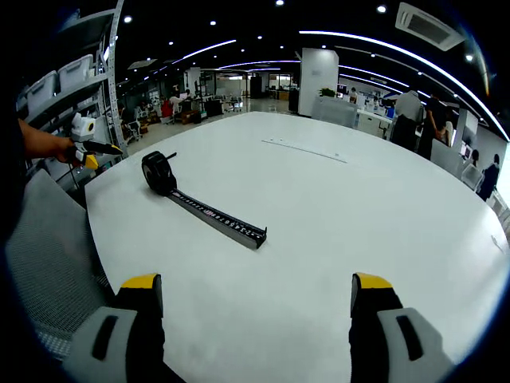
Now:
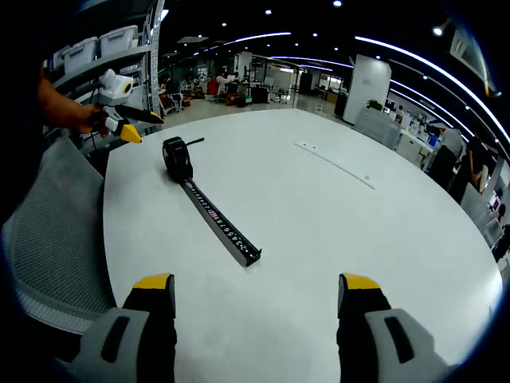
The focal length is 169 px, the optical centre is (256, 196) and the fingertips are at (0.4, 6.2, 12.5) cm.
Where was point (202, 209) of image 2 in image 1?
[195, 211]
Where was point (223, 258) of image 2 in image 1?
[228, 247]
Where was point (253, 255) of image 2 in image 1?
[260, 236]
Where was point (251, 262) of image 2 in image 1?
[260, 243]
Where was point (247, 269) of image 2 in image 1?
[258, 250]
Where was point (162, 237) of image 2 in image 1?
[162, 246]
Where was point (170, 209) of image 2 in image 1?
[162, 220]
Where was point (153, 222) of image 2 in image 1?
[149, 235]
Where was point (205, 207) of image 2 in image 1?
[200, 209]
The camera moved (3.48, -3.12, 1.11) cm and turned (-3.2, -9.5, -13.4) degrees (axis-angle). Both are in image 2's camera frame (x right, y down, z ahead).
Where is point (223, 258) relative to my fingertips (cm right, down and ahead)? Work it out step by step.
Match in image 1: (228, 247)
Lens distortion: small
Corrected for the turn = (228, 247) rotated by (3.2, 9.5, 13.4) degrees = (247, 232)
Parallax in y = 232 - 258 = -26 px
Pixels from centre = 232 - 196 = 36 px
Depth = (focal length * move down - pixels from centre * move ahead) / parallax = (169 * (-3.12) - 36 * 1.11) / (-26) = (-527.28 - 39.96) / (-26) = -567.24 / (-26) = 21.8 cm
Right of the camera ~ -4.5 cm
Down from the camera ~ 8.4 cm
Offset = (right, down, depth) - fingertips = (-4.5, 8.4, 21.8) - (0.4, 6.2, 12.5) = (-4.9, 2.2, 9.3) cm
Between the fingers? no
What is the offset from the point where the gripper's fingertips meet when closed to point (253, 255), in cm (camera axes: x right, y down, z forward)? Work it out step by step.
Match in image 1: (260, 236)
Lens distortion: small
Corrected for the turn = (260, 236) rotated by (3.2, 9.5, 13.4) degrees = (280, 230)
Parallax in x = 280 - 253 = 27 px
Pixels from centre = 280 - 256 = 24 px
Depth = (focal length * move right - pixels from centre * move ahead) / parallax = (169 * 3.48 - 24 * 1.11) / 27 = (588.12 - 26.64) / 27 = 561.48 / 27 = 20.8 cm
Right of the camera ~ -0.5 cm
Down from the camera ~ 7.6 cm
Offset = (right, down, depth) - fingertips = (-0.5, 7.6, 20.8) - (0.4, 6.2, 12.5) = (-0.9, 1.4, 8.3) cm
Between the fingers? no
